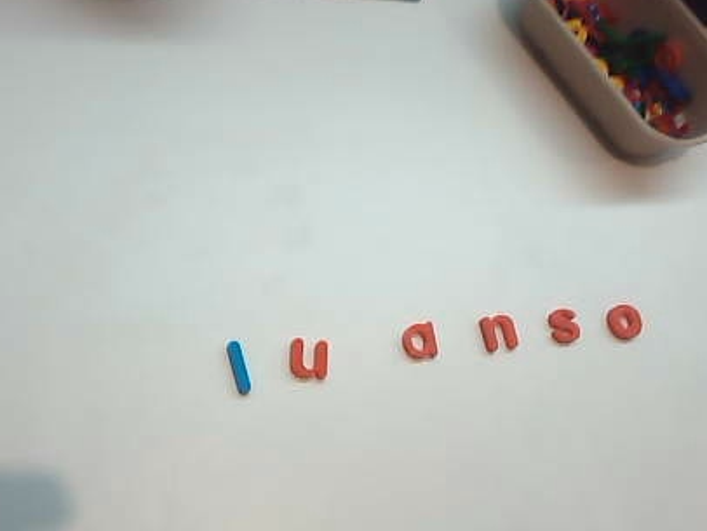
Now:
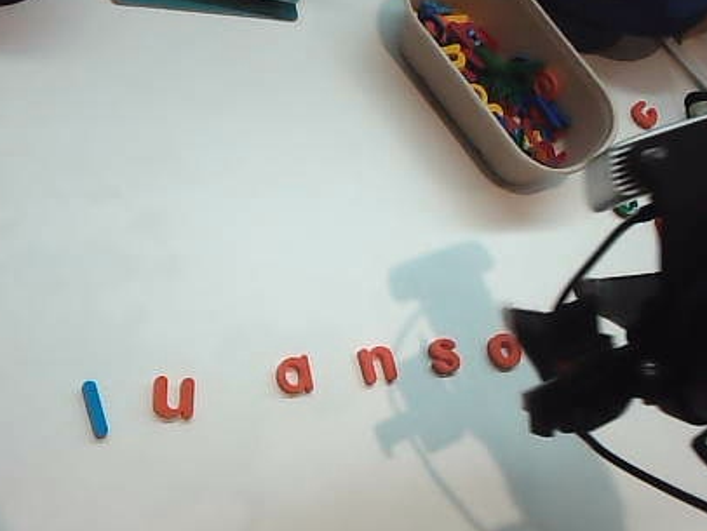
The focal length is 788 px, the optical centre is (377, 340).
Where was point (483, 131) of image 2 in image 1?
[604, 104]
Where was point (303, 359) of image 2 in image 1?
[428, 325]
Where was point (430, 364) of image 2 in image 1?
[551, 333]
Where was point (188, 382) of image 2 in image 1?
[323, 344]
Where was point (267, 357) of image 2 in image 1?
[394, 323]
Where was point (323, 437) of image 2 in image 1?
[446, 401]
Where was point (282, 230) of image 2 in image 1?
[407, 203]
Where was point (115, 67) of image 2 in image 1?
[253, 48]
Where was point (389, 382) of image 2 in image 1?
[510, 349]
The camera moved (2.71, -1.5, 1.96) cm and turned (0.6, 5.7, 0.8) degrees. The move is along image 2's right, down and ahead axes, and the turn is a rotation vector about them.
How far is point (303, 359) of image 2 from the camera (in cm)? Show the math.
In image 1: (428, 325)
Lens distortion: small
Corrected for the turn = (428, 325) rotated by (-0.6, -5.7, -0.8) degrees = (349, 333)
Disparity in x = 349 - 303 = 46 px
Pixels from centre = 349 - 377 = -28 px
Depth = (focal length * move right - pixels from centre * move ahead) / disparity = (788 * 2.71 - (-28) * 1.96) / 46 = (2135.48 - (-54.88)) / 46 = 2190.36 / 46 = 47.6 cm
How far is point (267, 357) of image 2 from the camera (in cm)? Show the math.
In image 1: (394, 323)
Lens distortion: small
Corrected for the turn = (394, 323) rotated by (-0.6, -5.7, -0.8) degrees = (315, 332)
Disparity in x = 315 - 267 = 48 px
Pixels from centre = 315 - 377 = -62 px
Depth = (focal length * move right - pixels from centre * move ahead) / disparity = (788 * 2.71 - (-62) * 1.96) / 48 = (2135.48 - (-121.52)) / 48 = 2257 / 48 = 47.0 cm
